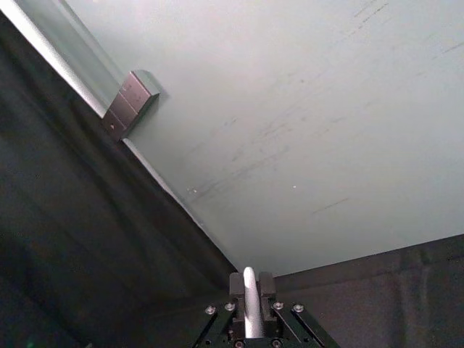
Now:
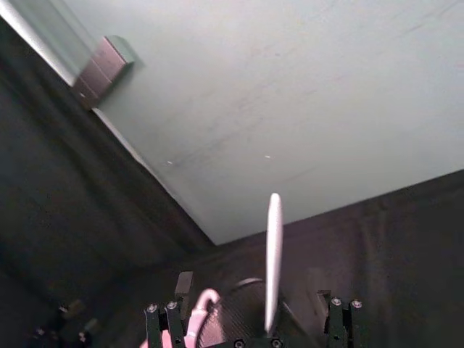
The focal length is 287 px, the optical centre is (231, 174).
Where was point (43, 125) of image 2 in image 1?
[75, 156]
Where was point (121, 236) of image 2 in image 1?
[146, 266]
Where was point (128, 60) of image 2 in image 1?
[153, 92]
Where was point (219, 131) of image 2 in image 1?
[243, 160]
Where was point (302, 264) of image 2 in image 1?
[327, 325]
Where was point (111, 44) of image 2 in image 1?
[137, 78]
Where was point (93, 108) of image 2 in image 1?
[123, 138]
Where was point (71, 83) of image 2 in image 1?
[102, 115]
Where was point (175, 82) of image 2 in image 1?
[199, 111]
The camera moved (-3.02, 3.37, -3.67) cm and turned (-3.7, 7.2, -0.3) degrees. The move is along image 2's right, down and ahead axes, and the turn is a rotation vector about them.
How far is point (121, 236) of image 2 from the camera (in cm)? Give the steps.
Match in image 1: (146, 266)
Lens distortion: small
Corrected for the turn = (146, 266) rotated by (3.7, -7.2, 0.3) degrees = (107, 249)
Parallax in x = 107 − 121 = -14 px
Pixels from centre = 107 − 231 = -124 px
Depth = (focal length × move right − pixels from centre × move ahead) ÷ parallax = (287 × (-3.02) − (-124) × (-3.67)) ÷ (-14) = (-866.74 − 455.08) ÷ (-14) = -1321.82 ÷ (-14) = 94.4 cm
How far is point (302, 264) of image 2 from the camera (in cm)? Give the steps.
Match in image 1: (327, 325)
Lens distortion: small
Corrected for the turn = (327, 325) rotated by (3.7, -7.2, 0.3) degrees = (285, 298)
Parallax in y = 298 − 264 = 34 px
Pixels from centre = 298 − 174 = 124 px
Depth = (focal length × move down − pixels from centre × move ahead) ÷ parallax = (287 × 3.37 − 124 × (-3.67)) ÷ 34 = (967.19 − (-455.08)) ÷ 34 = 1422.27 ÷ 34 = 41.8 cm
